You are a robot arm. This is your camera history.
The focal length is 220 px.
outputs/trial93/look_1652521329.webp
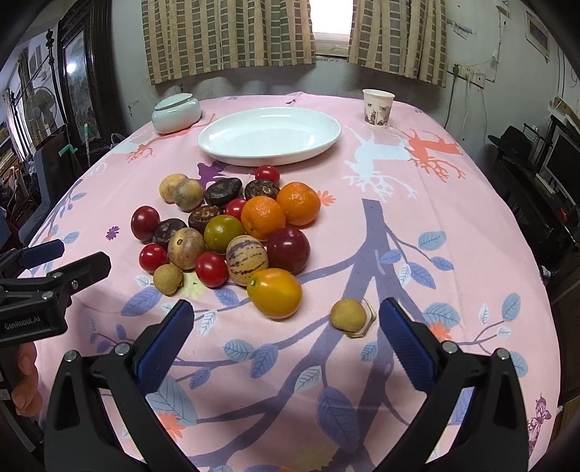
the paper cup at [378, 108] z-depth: 0.391 m.
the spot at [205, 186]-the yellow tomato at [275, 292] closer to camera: The yellow tomato at [275, 292].
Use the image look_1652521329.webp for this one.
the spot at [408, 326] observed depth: 0.079 m.
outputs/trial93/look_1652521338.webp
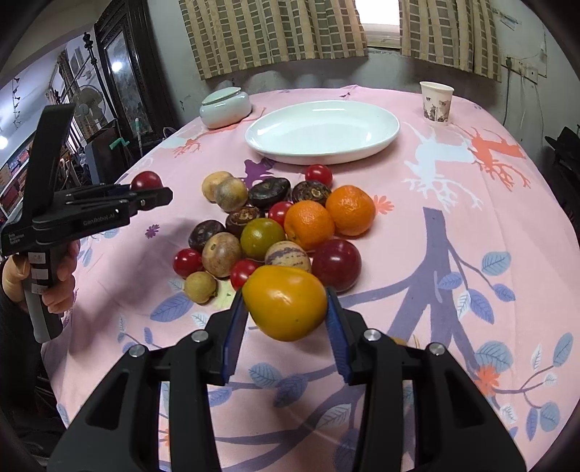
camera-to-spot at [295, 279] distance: 0.104 m.
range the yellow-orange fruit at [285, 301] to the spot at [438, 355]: 0.069 m.
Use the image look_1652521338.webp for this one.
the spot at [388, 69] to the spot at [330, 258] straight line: 1.067 m.
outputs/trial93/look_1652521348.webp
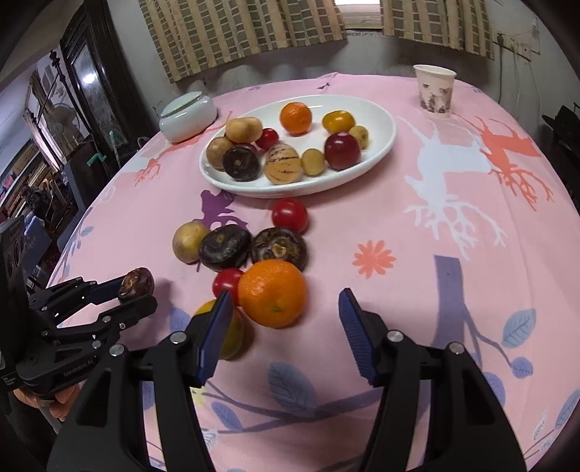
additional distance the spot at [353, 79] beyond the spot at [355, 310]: 0.312 m.
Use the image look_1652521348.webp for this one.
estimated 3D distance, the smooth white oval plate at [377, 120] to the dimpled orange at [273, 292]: 0.258 m.
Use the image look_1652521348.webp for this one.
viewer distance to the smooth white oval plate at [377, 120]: 0.251 m.
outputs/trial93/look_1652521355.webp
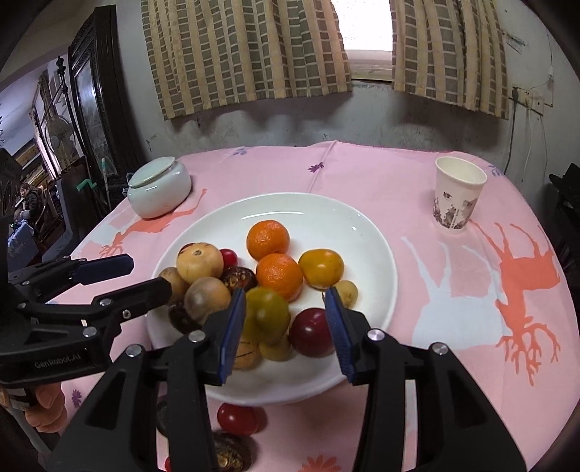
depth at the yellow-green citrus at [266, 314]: 0.141 m.
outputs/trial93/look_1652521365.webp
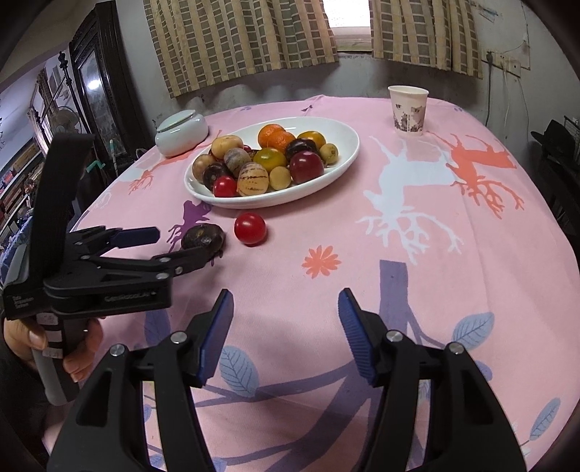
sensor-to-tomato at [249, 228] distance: 0.209 m.
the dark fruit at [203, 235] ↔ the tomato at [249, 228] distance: 0.049 m.
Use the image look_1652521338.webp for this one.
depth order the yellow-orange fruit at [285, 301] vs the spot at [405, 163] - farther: The spot at [405, 163].
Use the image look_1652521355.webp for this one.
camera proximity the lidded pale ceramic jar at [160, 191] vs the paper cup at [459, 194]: The paper cup.
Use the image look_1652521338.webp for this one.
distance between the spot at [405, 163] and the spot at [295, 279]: 0.256 m.
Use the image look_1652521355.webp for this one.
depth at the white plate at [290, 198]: 0.297 m.
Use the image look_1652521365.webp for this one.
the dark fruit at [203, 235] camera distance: 0.213 m.
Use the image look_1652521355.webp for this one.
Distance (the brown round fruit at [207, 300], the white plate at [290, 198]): 0.181 m.
